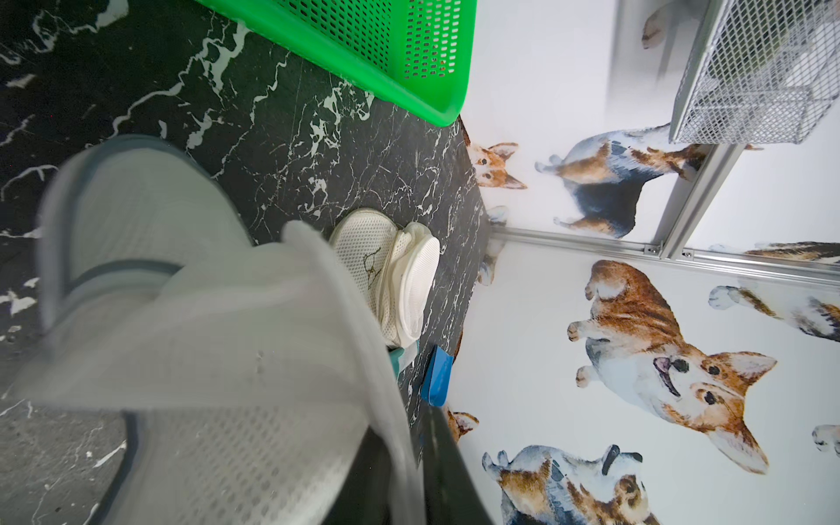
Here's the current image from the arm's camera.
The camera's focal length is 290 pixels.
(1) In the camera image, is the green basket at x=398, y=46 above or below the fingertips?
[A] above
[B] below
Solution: A
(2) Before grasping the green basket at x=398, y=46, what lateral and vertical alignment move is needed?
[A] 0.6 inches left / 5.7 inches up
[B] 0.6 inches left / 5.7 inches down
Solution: A
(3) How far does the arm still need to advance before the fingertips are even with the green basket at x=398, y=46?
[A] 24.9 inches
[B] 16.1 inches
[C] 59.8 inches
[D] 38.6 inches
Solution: B
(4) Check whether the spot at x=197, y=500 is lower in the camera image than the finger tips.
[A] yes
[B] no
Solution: A
